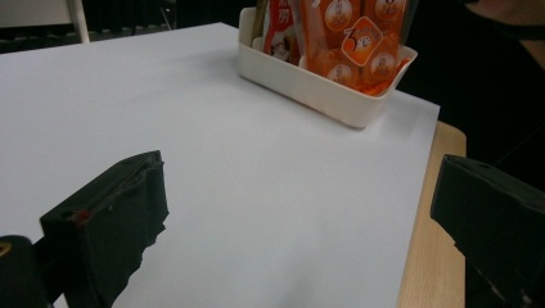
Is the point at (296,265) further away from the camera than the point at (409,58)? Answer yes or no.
No.
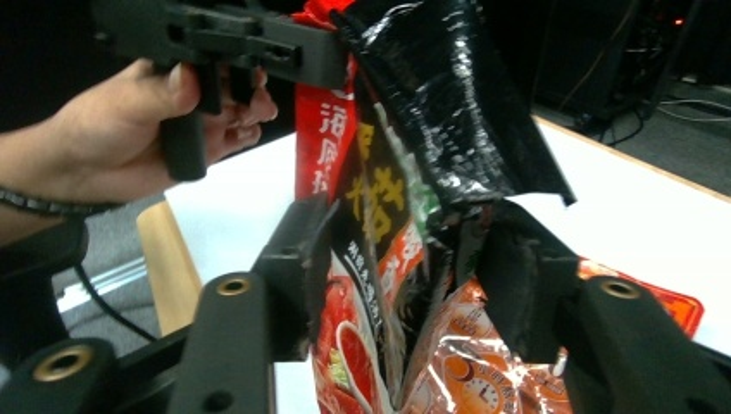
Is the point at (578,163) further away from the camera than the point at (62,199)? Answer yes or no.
Yes.
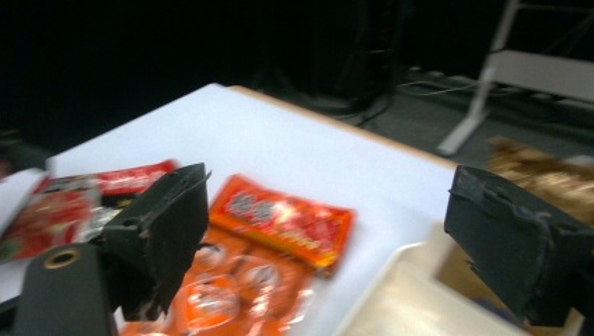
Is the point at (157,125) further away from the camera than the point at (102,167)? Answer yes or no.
Yes.
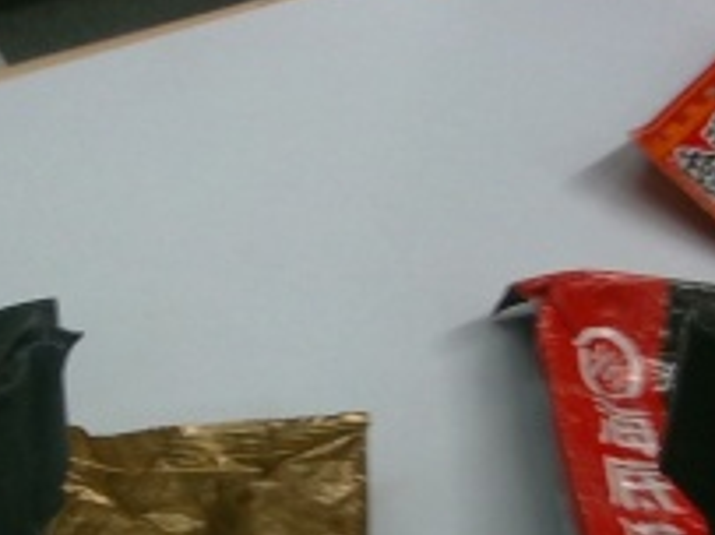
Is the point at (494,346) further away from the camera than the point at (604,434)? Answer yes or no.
Yes.
